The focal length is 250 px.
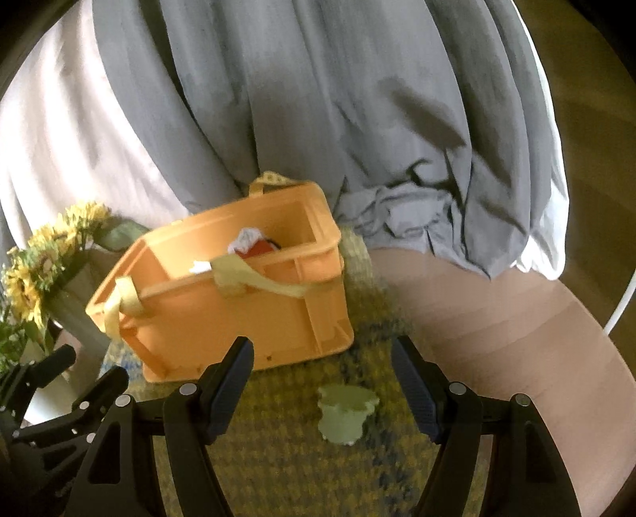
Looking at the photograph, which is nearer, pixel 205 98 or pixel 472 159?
pixel 205 98

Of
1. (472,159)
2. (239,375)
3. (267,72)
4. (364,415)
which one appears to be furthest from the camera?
(472,159)

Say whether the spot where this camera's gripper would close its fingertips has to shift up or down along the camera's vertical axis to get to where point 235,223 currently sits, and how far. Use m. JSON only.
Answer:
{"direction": "up", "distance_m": 0.109}

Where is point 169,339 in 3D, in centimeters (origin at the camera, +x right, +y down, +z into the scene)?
(-16.7, 7.1, 22.5)

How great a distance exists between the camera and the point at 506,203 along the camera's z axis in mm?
262

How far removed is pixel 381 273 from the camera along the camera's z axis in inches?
15.12

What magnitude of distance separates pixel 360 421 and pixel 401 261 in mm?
283

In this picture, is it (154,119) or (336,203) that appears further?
(336,203)

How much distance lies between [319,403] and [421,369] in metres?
0.140

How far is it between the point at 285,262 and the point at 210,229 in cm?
20.8

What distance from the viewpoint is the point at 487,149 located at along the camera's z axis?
0.248m

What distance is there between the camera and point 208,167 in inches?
12.92

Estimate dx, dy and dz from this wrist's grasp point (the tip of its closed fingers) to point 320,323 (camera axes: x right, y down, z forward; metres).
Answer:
(-0.002, 0.013, 0.115)

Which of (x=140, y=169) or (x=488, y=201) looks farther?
(x=140, y=169)

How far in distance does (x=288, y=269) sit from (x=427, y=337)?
19.0cm

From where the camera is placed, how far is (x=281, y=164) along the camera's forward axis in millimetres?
342

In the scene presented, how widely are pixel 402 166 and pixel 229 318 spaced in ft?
1.175

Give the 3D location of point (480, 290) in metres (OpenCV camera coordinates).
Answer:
(0.237, 0.024, 0.310)

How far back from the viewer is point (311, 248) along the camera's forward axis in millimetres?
186

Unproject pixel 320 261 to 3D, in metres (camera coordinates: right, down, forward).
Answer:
(-0.001, -0.010, 0.194)

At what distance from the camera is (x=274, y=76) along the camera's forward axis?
0.245 metres

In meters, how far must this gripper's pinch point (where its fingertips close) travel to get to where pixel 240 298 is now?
0.106

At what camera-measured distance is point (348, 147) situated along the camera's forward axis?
1.307 ft

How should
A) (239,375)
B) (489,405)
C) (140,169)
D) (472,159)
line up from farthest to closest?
1. (140,169)
2. (472,159)
3. (239,375)
4. (489,405)

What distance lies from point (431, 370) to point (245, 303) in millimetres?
170

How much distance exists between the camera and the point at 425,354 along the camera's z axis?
9.70 inches

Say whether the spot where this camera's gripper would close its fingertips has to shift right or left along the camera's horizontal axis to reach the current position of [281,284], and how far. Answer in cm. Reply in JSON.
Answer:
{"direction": "left", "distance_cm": 3.1}
